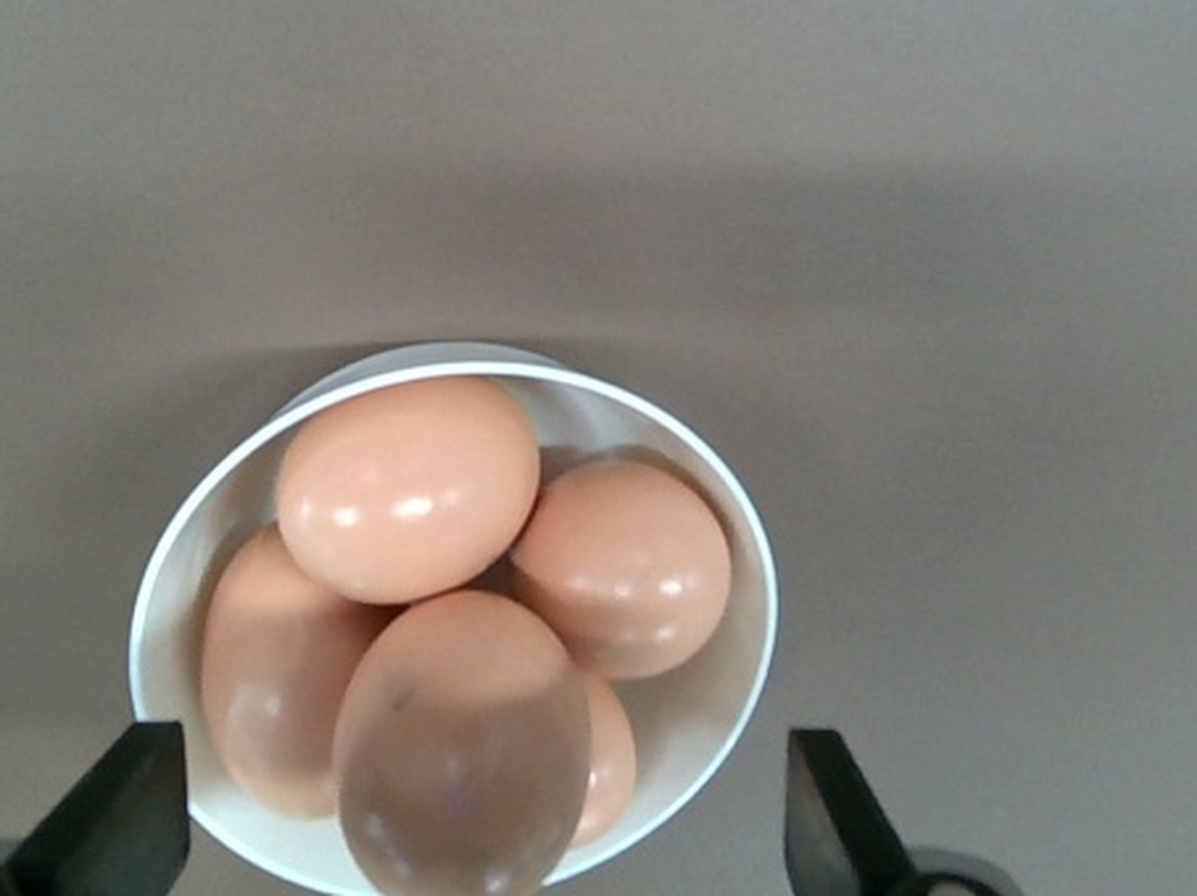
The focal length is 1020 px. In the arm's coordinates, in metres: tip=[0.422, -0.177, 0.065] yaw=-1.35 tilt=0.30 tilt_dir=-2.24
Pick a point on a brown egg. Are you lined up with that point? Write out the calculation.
Brown egg: pixel (465, 728)
Going straight down, the gripper lands at: (495, 749)
Gap right in the image ≈ -0.006 m
Gap up in the image ≈ 0.007 m
Image right, in the arm's axes = (cos(yaw), sin(yaw)) = (cos(-1.35), sin(-1.35)) = (0.219, -0.976)
Image up, in the arm's axes = (-sin(yaw), cos(yaw)) = (0.976, 0.219)
Move = gap right × image right + gap up × image up = -0.006 × (0.219, -0.976) + 0.007 × (0.976, 0.219) = (0.006, 0.007) m
Goal = tip + move = (0.422, -0.177) + (0.006, 0.007) = (0.428, -0.170) m
Distance to move = √(0.006² + 0.007²) = 0.009 m
Lined up (within 0.02 m)? 0.009 < 0.02, so yes
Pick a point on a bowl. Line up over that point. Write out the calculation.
Bowl: pixel (689, 715)
Going straight down, the gripper lands at: (495, 749)
Gap right in the image ≈ 0.044 m
Gap up in the image ≈ -0.025 m (measured parallel to the ground, though from here the point appears above the landing spot)
Image right, in the arm's axes = (cos(yaw), sin(yaw)) = (cos(-1.35), sin(-1.35)) = (0.219, -0.976)
Image up, in the arm's axes = (-sin(yaw), cos(yaw)) = (0.976, 0.219)
Move = gap right × image right + gap up × image up = 0.044 × (0.219, -0.976) + (-0.025) × (0.976, 0.219) = (-0.015, -0.048) m
Goal = tip + move = (0.422, -0.177) + (-0.015, -0.048) = (0.407, -0.225) m
Distance to move = √((-0.015)² + (-0.048)²) = 0.050 m
Lined up before the move (within 0.02 m)? 0.050 ≥ 0.02, so no
